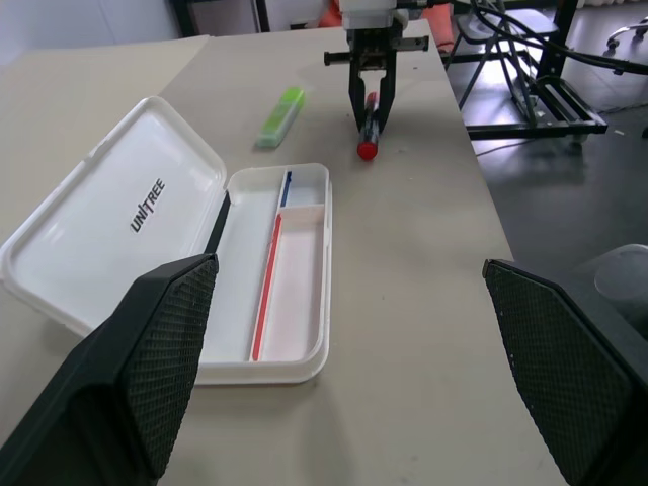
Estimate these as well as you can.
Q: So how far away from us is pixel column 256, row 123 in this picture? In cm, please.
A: 42.5 cm
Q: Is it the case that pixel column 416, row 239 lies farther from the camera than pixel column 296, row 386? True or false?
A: true
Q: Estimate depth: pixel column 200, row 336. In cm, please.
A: 9.0 cm
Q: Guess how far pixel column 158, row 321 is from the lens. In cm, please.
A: 6.8 cm
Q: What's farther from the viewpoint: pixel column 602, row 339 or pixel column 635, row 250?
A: pixel column 635, row 250
